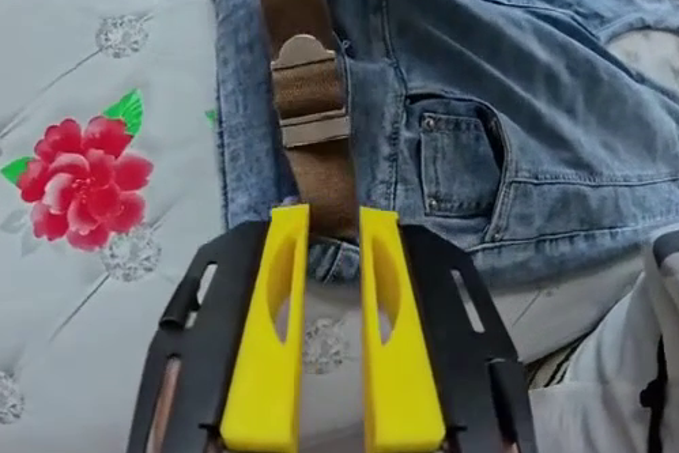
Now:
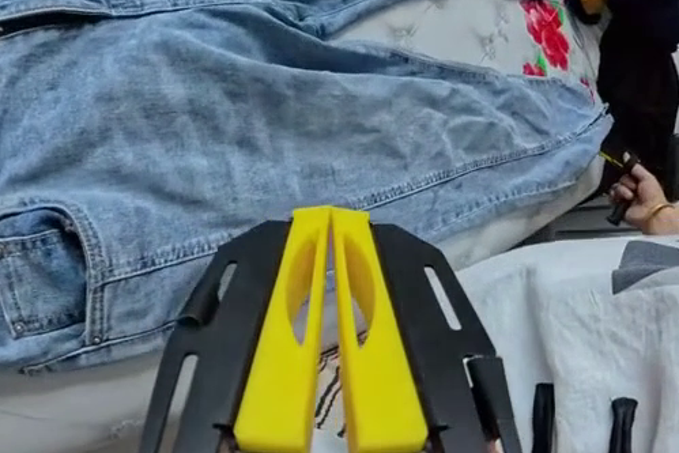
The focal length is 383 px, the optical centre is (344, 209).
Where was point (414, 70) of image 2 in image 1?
[651, 86]
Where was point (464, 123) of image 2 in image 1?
out of view
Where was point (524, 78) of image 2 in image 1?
out of view
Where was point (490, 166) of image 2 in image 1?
out of view
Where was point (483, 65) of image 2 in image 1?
out of view
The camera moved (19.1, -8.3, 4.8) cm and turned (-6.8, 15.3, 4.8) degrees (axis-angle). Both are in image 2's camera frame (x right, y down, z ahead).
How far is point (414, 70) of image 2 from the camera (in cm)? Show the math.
Same point in image 1: (651, 86)
Lens distortion: too large to triangulate
Estimated depth ≈ 41.4 cm
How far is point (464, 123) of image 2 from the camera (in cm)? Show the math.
Same point in image 1: out of view, so can't triangulate
Estimated depth ≈ 43.6 cm
